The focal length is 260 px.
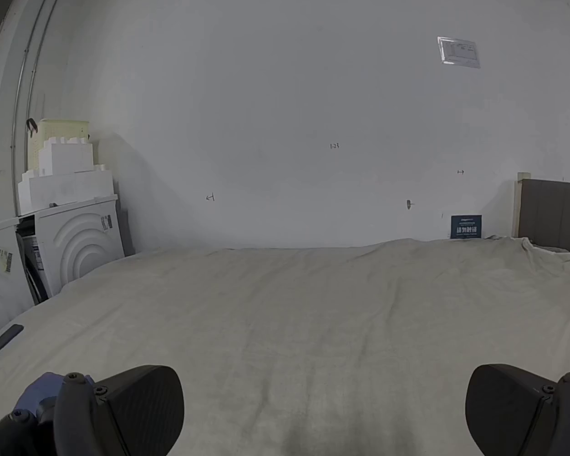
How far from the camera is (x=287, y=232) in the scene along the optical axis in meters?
1.263

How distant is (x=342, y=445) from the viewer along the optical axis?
240 millimetres

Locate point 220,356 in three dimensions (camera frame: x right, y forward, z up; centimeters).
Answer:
(-13.0, 44.6, -24.0)

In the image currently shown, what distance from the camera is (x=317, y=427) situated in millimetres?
276

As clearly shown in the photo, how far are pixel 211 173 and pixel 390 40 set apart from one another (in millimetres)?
1117

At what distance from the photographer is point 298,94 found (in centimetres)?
112.5

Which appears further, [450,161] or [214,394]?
[450,161]

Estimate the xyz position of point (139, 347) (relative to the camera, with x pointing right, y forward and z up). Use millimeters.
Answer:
(-327, 473, -252)

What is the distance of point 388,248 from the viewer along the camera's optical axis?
1014mm

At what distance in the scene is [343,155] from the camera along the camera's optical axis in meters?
1.137

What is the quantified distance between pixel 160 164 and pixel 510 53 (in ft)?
6.692

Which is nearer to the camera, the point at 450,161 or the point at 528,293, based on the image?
the point at 528,293

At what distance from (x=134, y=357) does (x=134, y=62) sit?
1.700 metres

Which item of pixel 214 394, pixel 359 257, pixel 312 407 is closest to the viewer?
pixel 312 407

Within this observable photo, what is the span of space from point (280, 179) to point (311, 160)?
173mm

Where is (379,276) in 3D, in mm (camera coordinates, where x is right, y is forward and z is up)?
(287, 738, -146)

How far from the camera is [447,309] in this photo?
0.491 metres

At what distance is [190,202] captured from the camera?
135.3 centimetres

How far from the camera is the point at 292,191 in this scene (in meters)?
1.221

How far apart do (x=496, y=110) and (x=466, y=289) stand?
39.94 inches

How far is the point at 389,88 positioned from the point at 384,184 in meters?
0.470

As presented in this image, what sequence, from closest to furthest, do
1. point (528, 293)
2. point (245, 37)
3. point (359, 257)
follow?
point (528, 293)
point (359, 257)
point (245, 37)

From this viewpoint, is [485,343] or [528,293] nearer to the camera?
[485,343]
